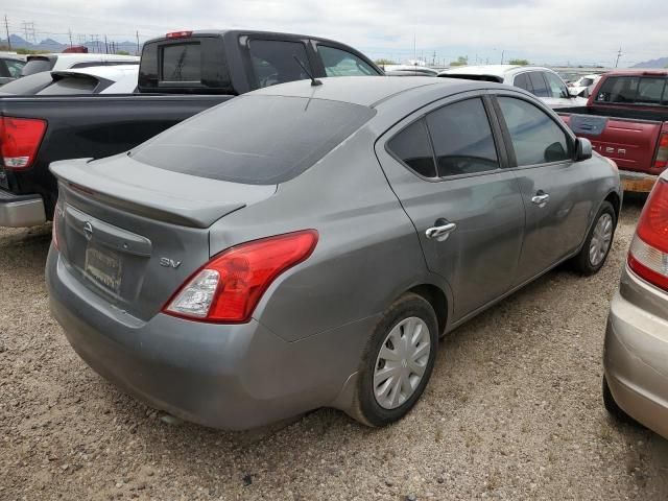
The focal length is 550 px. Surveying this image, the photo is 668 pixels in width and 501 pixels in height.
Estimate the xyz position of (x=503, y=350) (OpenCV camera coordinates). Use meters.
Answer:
(1.04, 0.61, 3.39)

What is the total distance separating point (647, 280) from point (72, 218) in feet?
7.91

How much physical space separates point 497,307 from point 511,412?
126 cm

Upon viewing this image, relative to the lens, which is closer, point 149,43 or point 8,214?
point 8,214

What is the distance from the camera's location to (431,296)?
2783 millimetres

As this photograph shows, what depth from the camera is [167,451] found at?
98.6 inches

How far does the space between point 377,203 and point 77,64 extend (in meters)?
7.97

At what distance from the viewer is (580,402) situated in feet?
9.44

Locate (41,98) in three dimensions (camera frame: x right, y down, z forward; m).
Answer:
(-2.08, -1.08, 3.94)

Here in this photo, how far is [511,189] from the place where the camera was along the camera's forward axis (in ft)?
10.4

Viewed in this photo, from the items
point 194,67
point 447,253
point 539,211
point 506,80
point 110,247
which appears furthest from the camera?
point 506,80

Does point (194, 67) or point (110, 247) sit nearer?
point (110, 247)

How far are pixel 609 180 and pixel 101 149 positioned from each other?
3.92 meters

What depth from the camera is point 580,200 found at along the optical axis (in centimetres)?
392

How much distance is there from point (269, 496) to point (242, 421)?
0.42m

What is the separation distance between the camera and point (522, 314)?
3.86 meters

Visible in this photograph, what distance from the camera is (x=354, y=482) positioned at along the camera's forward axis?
2.34m

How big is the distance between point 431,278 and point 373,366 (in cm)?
51

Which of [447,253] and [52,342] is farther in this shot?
[52,342]

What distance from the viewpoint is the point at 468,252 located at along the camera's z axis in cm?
282

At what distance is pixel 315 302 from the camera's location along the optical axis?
206cm

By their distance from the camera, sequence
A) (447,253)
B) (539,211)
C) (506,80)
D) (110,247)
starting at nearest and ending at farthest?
(110,247)
(447,253)
(539,211)
(506,80)

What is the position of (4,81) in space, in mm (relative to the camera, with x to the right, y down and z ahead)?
(-7226, -3699, 12156)
